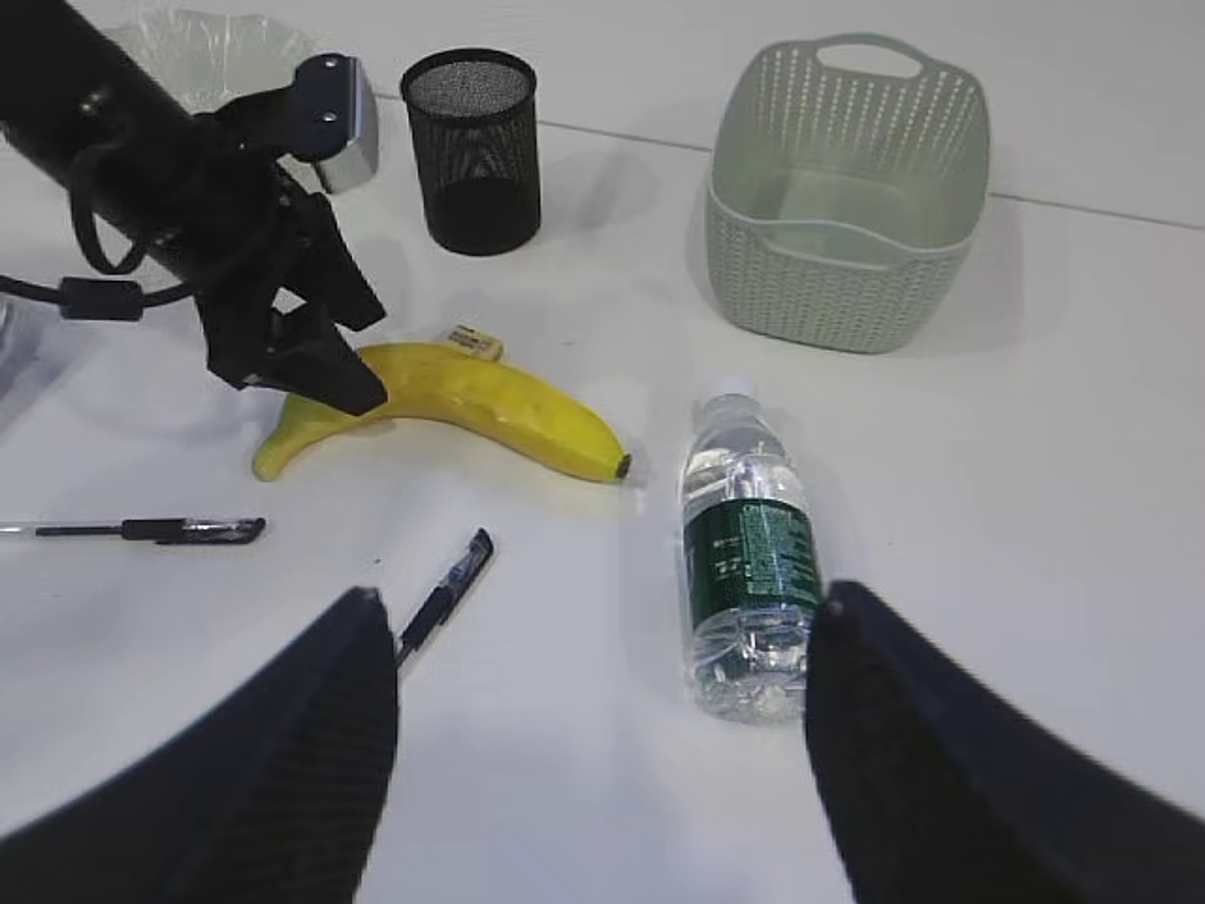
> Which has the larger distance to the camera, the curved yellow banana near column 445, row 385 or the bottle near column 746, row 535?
The curved yellow banana.
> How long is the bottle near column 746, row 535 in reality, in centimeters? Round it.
16 centimeters.
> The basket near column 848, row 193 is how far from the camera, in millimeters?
661 millimeters.
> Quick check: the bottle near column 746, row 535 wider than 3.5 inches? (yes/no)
No.
